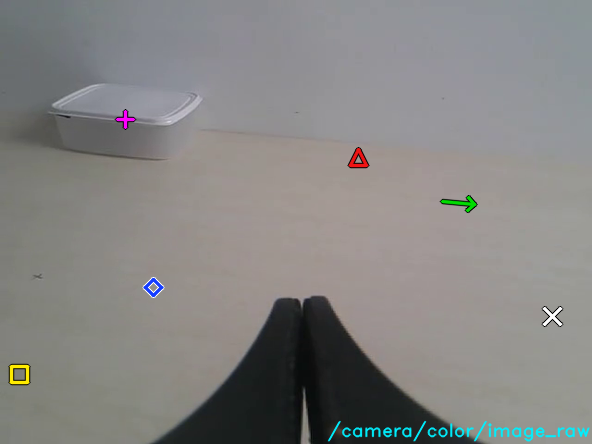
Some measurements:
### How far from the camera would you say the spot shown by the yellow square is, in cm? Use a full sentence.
The spot shown by the yellow square has a depth from the camera of 32.9 cm.

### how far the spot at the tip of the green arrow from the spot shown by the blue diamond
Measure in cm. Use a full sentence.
The spot shown by the blue diamond lies at a distance from the spot at the tip of the green arrow of about 38.0 cm.

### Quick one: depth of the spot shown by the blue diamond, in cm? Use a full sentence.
In camera coordinates, the spot shown by the blue diamond has a depth of 40.9 cm.

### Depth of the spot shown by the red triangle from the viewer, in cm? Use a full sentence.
The camera sees the spot shown by the red triangle at a depth of 65.4 cm.

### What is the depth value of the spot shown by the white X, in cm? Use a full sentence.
As far as I can tell, the spot shown by the white X is 39.6 cm from the camera.

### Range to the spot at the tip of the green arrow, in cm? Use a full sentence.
The depth of the spot at the tip of the green arrow is 55.3 cm.

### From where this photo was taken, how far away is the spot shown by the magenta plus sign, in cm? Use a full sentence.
The distance from the camera to the spot shown by the magenta plus sign comes out to 59.8 cm.

